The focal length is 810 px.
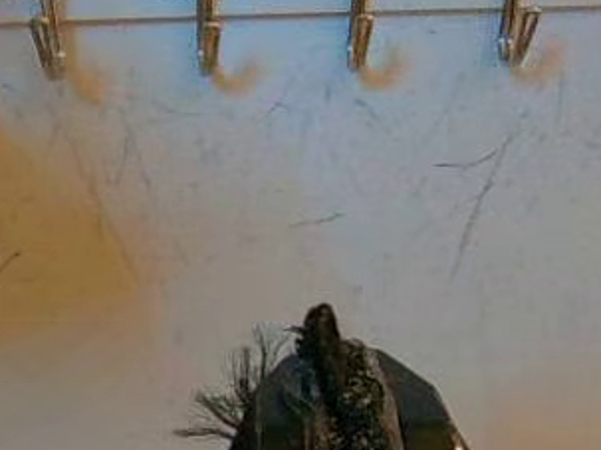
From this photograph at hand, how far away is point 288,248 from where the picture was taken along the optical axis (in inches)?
8.80

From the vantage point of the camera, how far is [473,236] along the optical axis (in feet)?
0.752

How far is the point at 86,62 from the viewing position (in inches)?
8.43

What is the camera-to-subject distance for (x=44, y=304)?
8.60 inches

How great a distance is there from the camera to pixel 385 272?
0.226 meters

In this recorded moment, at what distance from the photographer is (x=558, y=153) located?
22.8 centimetres

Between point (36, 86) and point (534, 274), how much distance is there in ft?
0.483

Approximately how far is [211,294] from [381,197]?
0.179 ft

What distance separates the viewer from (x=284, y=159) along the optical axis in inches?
8.75

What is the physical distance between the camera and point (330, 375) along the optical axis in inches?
3.77

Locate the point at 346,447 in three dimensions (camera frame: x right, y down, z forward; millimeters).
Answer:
(5, 23, 84)

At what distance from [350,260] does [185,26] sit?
7.7 centimetres

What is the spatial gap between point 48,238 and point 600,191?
154 millimetres

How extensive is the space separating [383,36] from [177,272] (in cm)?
8.5

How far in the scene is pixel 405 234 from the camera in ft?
0.745

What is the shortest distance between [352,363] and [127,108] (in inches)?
5.43

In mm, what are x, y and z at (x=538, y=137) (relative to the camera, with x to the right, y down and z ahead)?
(65, -24, 227)

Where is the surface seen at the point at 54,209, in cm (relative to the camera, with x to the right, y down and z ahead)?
(-6.7, -0.4, 21.7)
